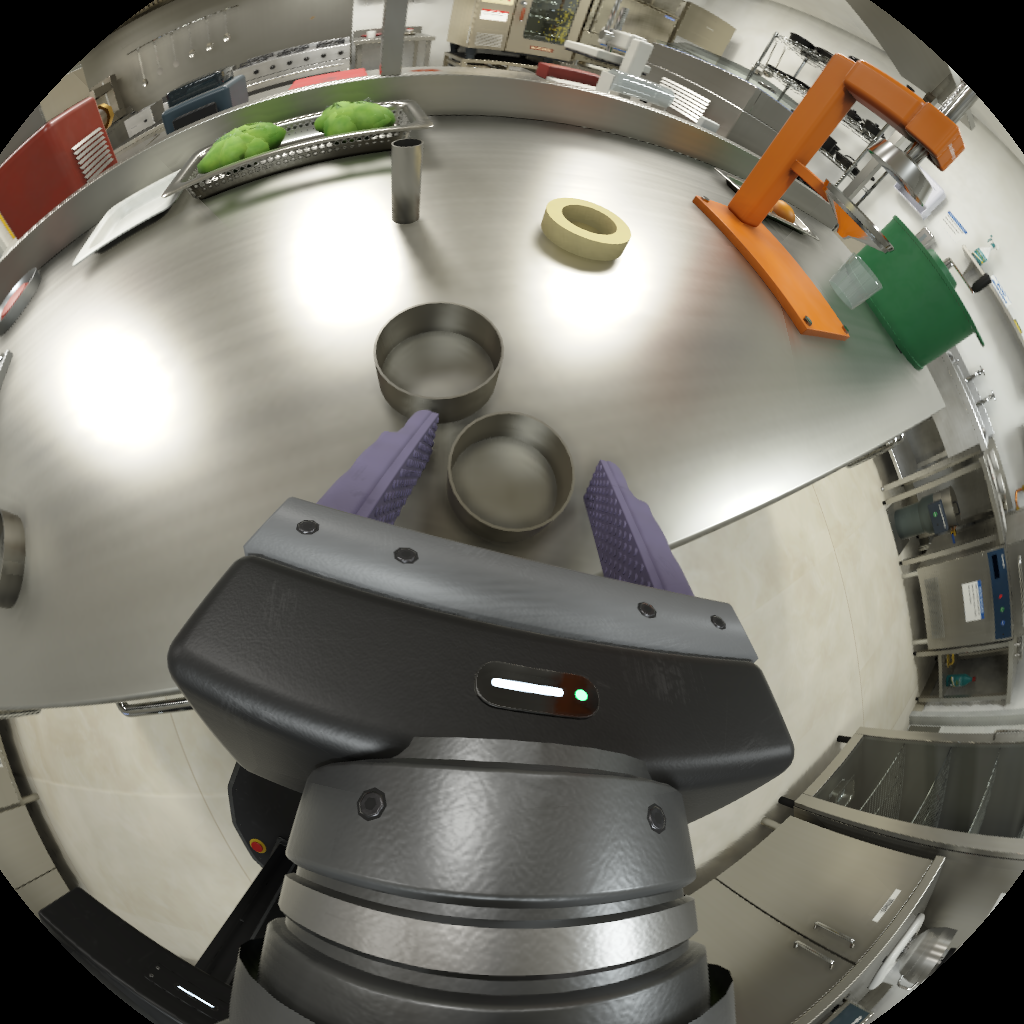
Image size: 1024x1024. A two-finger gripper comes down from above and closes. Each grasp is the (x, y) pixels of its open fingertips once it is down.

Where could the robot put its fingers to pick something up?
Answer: [[537, 215], [629, 251]]

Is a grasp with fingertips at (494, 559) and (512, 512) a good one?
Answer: Yes

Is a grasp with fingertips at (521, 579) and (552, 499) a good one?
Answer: No

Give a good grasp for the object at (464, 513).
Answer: [[473, 556], [495, 507]]

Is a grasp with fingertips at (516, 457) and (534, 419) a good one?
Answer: Yes

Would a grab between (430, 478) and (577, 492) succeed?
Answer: Yes

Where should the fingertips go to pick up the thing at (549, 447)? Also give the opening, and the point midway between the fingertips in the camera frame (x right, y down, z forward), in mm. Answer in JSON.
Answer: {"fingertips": [[431, 460], [579, 495]], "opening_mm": 79, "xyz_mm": [-2, -17, 191]}

